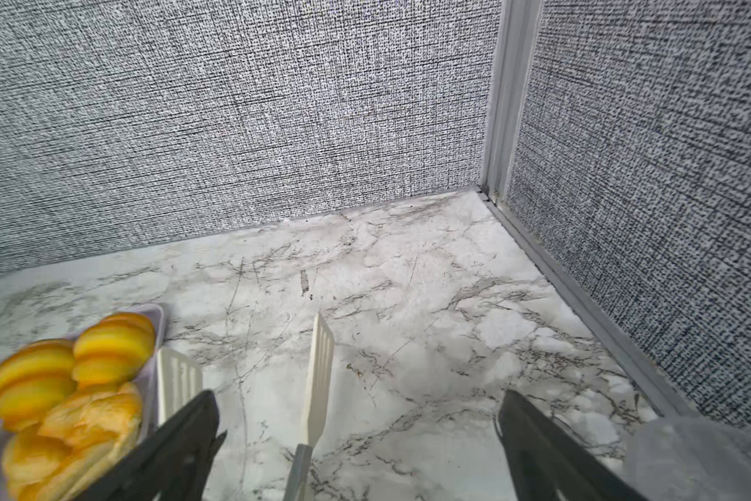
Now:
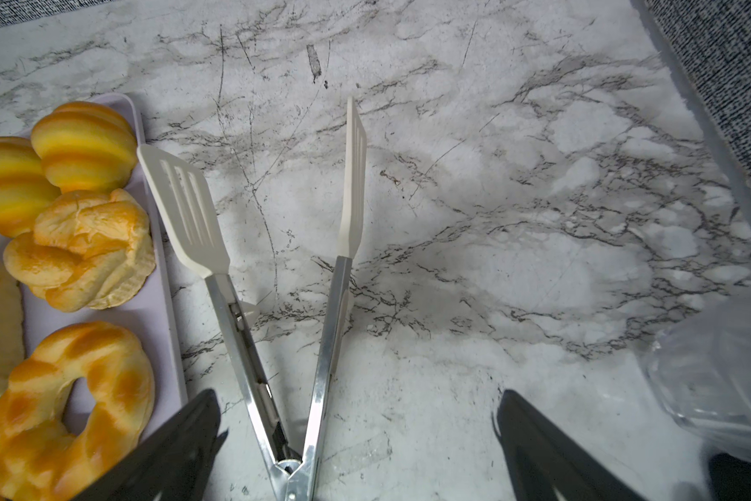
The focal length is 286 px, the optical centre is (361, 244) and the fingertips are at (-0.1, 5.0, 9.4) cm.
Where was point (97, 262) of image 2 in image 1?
[85, 454]
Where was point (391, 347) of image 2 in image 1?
out of view
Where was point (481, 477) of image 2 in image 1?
out of view
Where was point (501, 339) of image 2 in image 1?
out of view
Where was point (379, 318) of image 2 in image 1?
out of view
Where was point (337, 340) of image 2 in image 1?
out of view
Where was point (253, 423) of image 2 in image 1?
out of view
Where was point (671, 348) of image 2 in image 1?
out of view
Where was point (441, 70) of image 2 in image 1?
[394, 287]
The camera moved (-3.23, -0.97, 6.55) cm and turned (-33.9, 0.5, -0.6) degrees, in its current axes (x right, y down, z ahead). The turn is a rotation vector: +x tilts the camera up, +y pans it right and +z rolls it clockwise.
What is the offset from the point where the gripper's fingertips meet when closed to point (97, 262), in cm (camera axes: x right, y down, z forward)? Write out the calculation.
Same point in image 1: (85, 454)
Lens distortion: small, but non-square pixels can throw off triangulation
Estimated depth ≈ 18.9 cm
Right of the camera = (x − centre x) × depth ÷ focal length = (97 − 361) × 18.9 ÷ 286 = -17.4 cm
Down from the camera = (y − centre y) × depth ÷ focal length = (262 − 244) × 18.9 ÷ 286 = 1.2 cm
Offset = (right, down, depth) − fingertips = (-17.4, 1.2, 18.9) − (-0.1, 5.0, 9.4) = (-17.3, -3.8, 9.5) cm
Would the fingertips close on that exact spot? no
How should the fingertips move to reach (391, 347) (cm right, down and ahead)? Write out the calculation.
Same point in image 1: out of view, so can't triangulate
Estimated depth ≈ 19.4 cm
Right of the camera ≈ 2.1 cm
Down from the camera ≈ 6.5 cm
Offset = (right, down, depth) − fingertips = (2.1, 6.5, 19.4) − (-0.1, 5.0, 9.4) = (2.2, 1.5, 10.0) cm
Would the fingertips close on that exact spot? no
